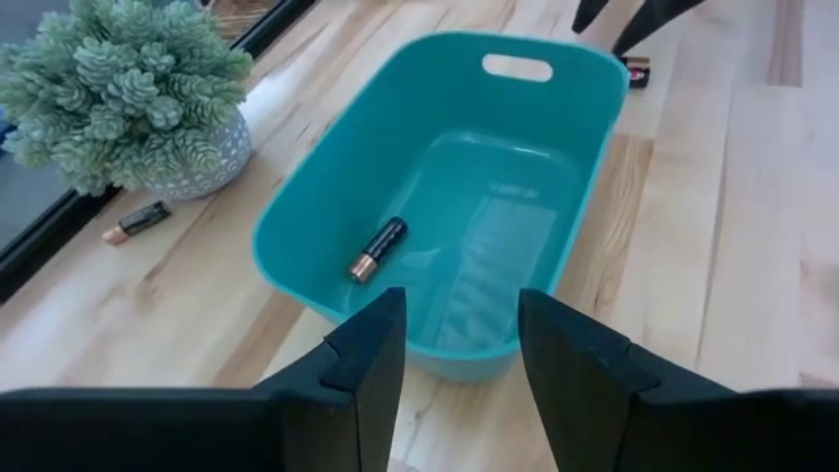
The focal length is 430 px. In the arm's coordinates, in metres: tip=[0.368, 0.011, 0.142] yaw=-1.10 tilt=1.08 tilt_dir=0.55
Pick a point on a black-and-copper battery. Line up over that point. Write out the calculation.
Black-and-copper battery: at (388, 236)
Spot straight below the gripper: (483, 455)
Gap right in the picture ≈ -0.048 m
Gap up in the picture ≈ 0.126 m
Picture right, in the arm's axes = (cos(yaw), sin(yaw)) = (cos(-1.10), sin(-1.10)) = (0.454, -0.891)
Picture up, in the arm's axes = (-sin(yaw), cos(yaw)) = (0.891, 0.454)
Move = gap right · picture right + gap up · picture up = -0.048 · (0.454, -0.891) + 0.126 · (0.891, 0.454) = (0.090, 0.100) m
Target = tip + move = (0.368, 0.011) + (0.090, 0.100) = (0.458, 0.111) m
Length of the move = √(0.090² + 0.100²) = 0.135 m
Lined up to begin with (within 0.02 m)? 0.135 ≥ 0.02, so no
